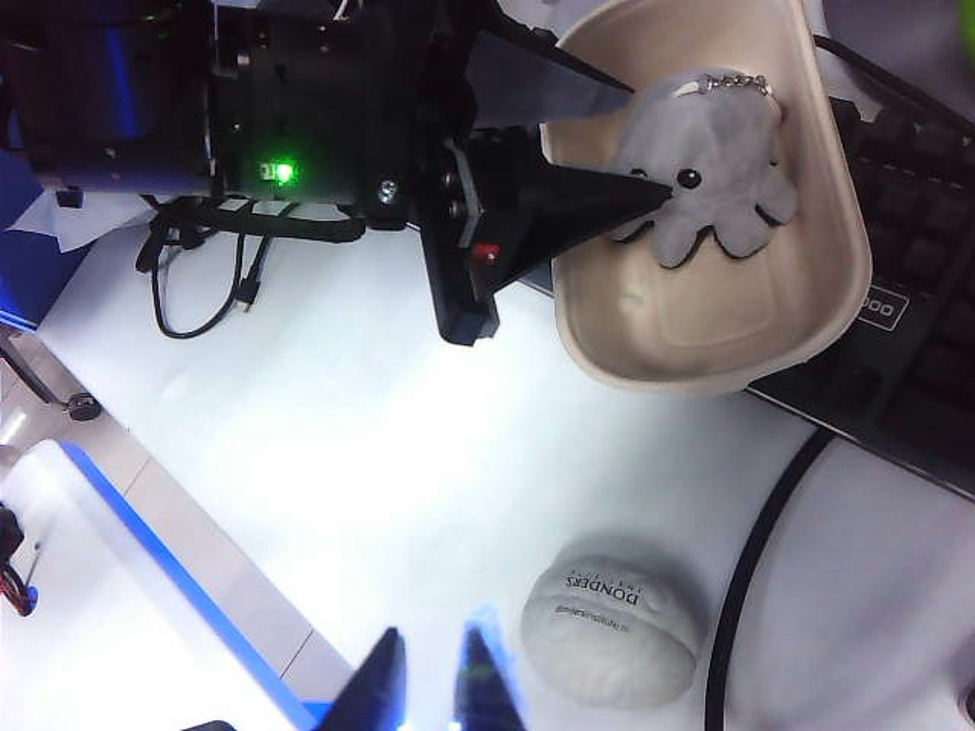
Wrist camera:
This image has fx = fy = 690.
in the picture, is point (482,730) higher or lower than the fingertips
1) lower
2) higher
1)
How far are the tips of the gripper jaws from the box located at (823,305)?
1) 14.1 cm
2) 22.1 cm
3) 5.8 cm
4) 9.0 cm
2)
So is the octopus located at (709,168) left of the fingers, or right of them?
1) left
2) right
2)
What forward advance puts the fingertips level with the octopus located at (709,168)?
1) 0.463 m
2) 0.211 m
2)
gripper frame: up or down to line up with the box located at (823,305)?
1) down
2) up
1)
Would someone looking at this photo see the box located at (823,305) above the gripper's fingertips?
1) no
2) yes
2)
